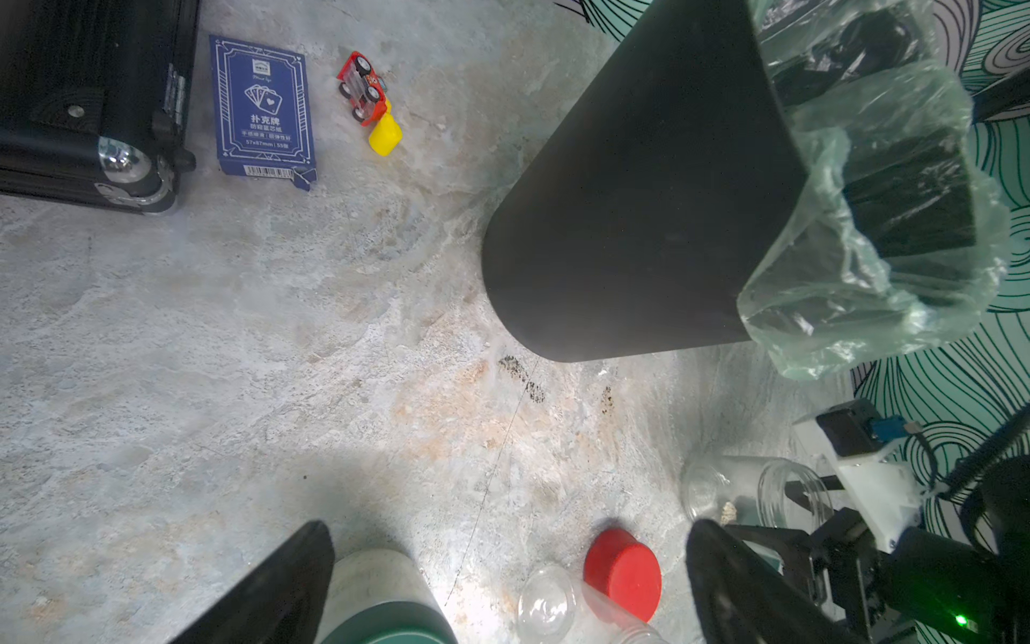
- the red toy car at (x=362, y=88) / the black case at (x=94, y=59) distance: 15 centimeters
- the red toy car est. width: 3 centimeters
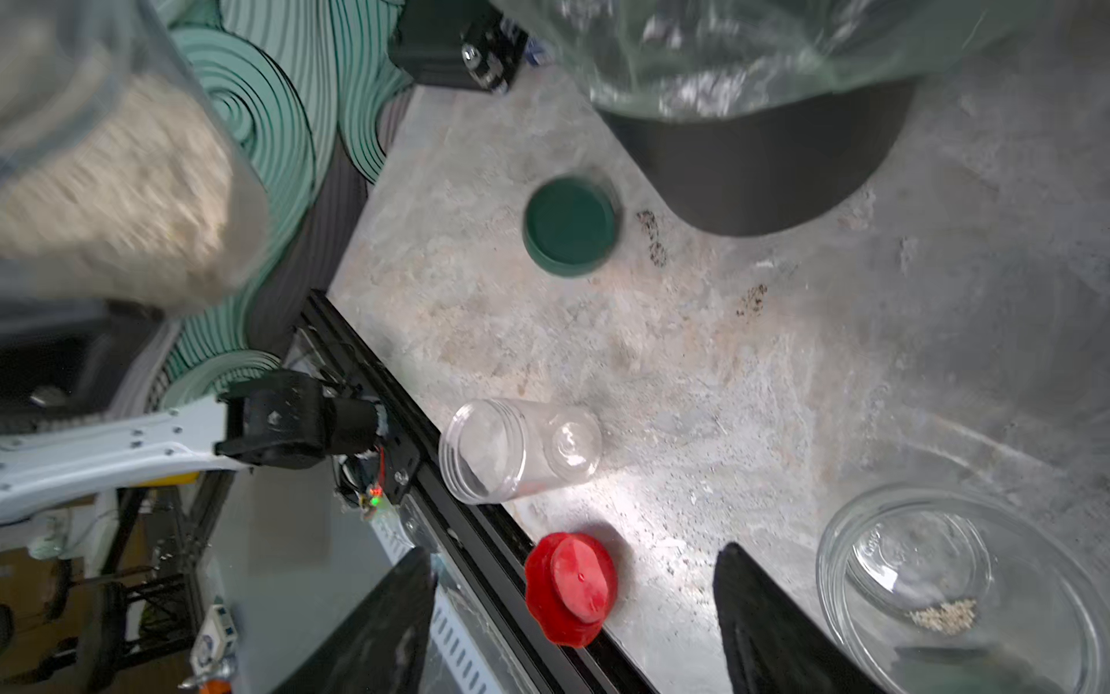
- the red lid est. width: 7 centimeters
